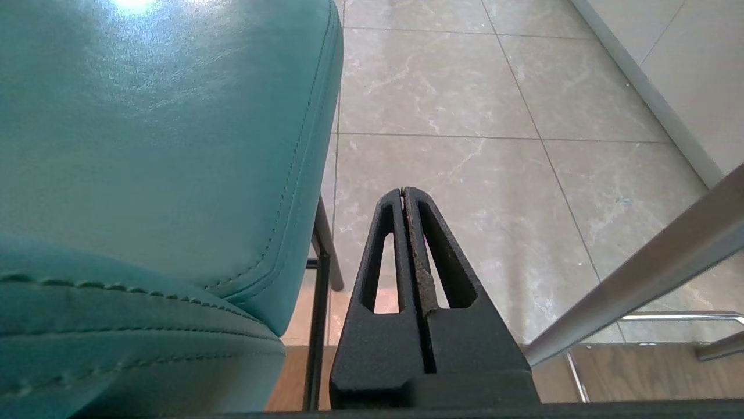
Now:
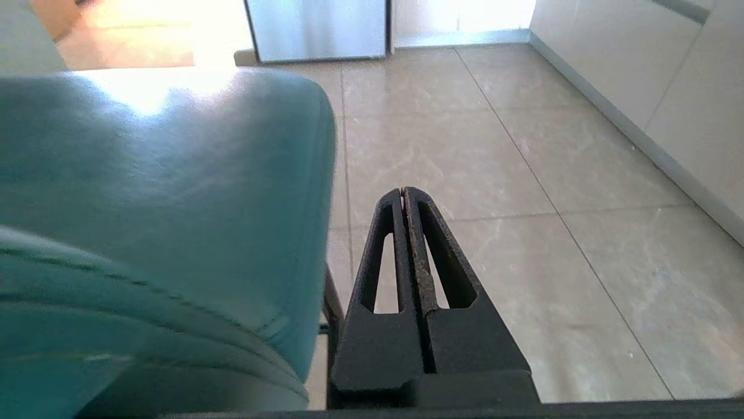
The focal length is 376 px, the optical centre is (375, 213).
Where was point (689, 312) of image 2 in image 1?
[641, 234]
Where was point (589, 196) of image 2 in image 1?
[573, 126]
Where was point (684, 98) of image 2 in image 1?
[685, 32]
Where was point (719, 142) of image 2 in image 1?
[706, 79]
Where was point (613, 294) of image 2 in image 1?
[576, 213]
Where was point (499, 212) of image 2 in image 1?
[484, 132]
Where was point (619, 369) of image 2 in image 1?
[566, 274]
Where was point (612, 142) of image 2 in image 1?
[608, 78]
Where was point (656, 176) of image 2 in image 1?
[643, 114]
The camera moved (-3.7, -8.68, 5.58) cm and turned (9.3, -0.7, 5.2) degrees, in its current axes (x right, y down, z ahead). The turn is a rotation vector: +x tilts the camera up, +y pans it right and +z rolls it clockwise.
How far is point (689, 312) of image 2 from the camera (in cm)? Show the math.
In image 1: (641, 234)
Lens distortion: small
Corrected for the turn = (641, 234) rotated by (-9.3, 0.7, -5.2) degrees = (656, 271)
Disparity in y = 271 - 312 = -41 px
Pixels from centre = 271 - 213 = 58 px
Depth = (focal length * move down - pixels from centre * move ahead) / disparity = (376 * (-8.68) - 58 * 5.58) / (-41) = (-3263.68 - 323.64) / (-41) = -3587.32 / (-41) = 87.5 cm
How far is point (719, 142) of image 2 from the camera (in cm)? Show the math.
In image 1: (706, 79)
Lens distortion: small
Corrected for the turn = (706, 79) rotated by (-9.3, 0.7, -5.2) degrees = (687, 116)
Disparity in x = 687 - 719 = -32 px
Pixels from centre = 687 - 375 = 312 px
Depth = (focal length * move right - pixels from centre * move ahead) / disparity = (376 * (-3.7) - 312 * 5.58) / (-32) = (-1391.2 - 1740.96) / (-32) = -3132.16 / (-32) = 97.9 cm
